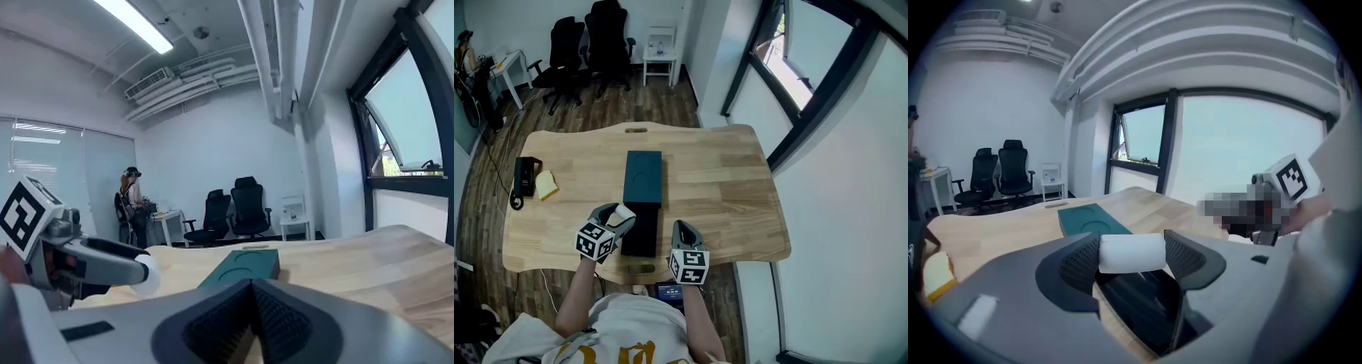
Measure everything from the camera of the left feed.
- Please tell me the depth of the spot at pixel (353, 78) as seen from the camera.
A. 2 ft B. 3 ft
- B. 3 ft
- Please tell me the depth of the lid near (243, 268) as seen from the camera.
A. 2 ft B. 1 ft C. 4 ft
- B. 1 ft
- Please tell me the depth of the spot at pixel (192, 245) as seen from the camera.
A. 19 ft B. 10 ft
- B. 10 ft
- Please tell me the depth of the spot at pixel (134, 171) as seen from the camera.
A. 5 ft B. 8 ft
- B. 8 ft
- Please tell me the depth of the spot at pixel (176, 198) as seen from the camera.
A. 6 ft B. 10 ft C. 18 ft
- B. 10 ft
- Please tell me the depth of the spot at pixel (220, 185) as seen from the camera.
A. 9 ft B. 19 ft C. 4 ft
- A. 9 ft
